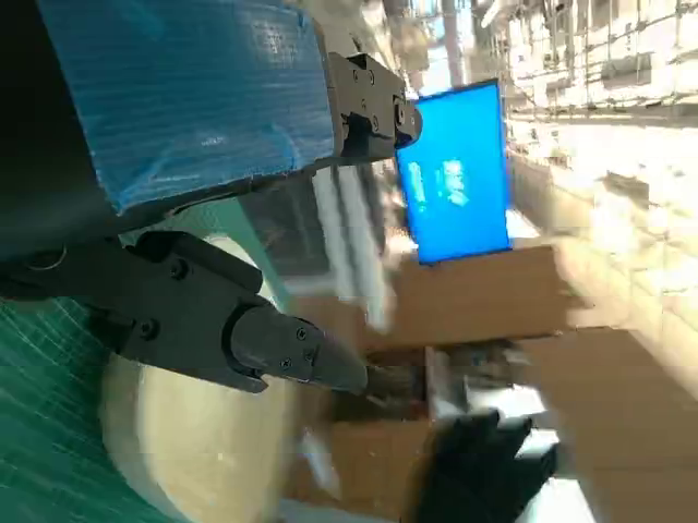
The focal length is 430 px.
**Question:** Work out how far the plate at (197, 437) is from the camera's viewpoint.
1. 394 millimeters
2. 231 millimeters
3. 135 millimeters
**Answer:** 1

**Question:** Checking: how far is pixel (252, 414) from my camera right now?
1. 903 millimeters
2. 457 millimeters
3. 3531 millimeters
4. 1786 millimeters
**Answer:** 2

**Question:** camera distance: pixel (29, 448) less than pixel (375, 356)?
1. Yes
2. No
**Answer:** 1

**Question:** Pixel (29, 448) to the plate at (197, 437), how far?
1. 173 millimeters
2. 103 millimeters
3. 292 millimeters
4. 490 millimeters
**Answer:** 1

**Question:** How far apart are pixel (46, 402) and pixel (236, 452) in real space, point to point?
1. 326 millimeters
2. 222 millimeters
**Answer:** 2

